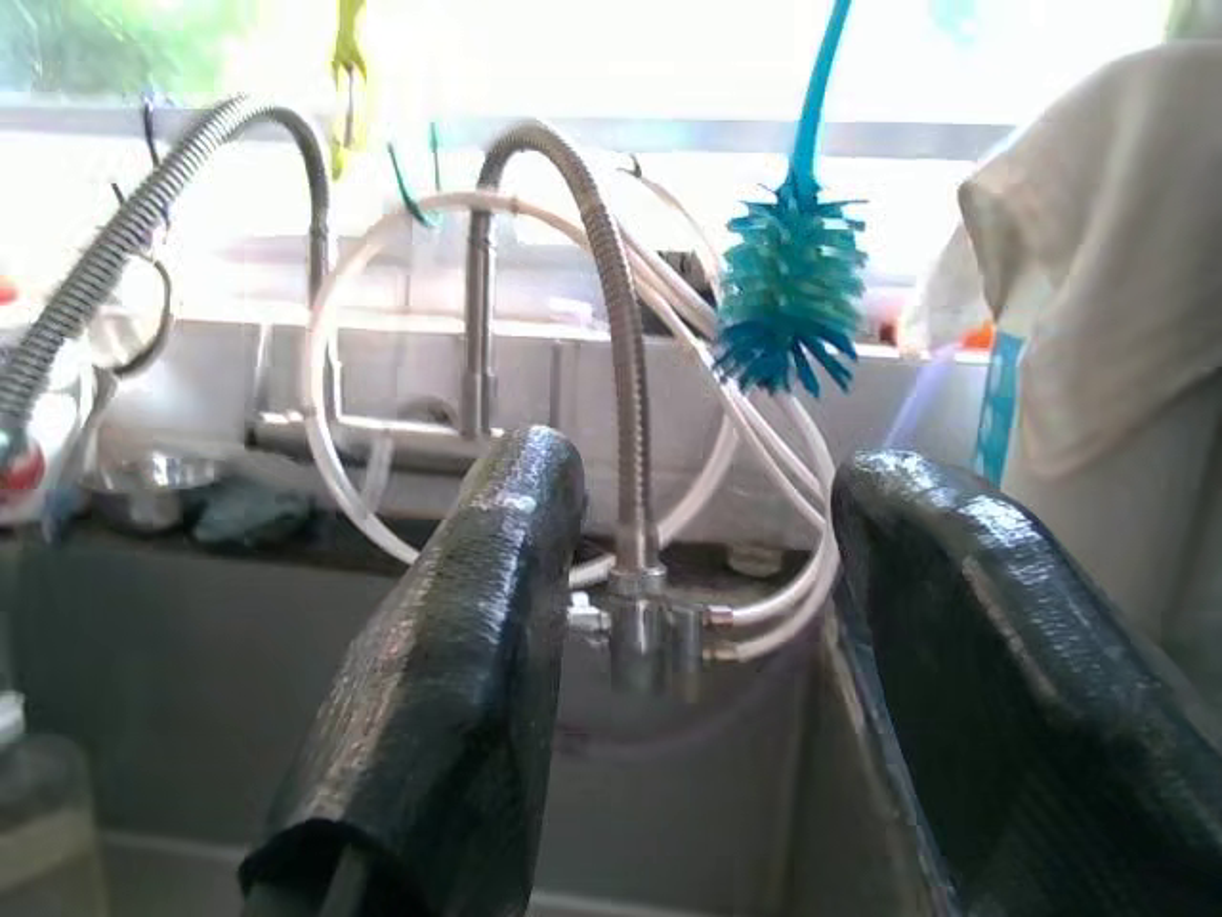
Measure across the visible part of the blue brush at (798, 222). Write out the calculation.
True span ≈ 14.0 cm
Opposite edges: (783, 389), (813, 68)
Span in the image = √((813 - 783)² + (389 - 68)²) = 322 px
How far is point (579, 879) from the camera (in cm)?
47.9
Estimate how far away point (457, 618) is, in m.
0.06
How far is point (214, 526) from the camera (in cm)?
45.5
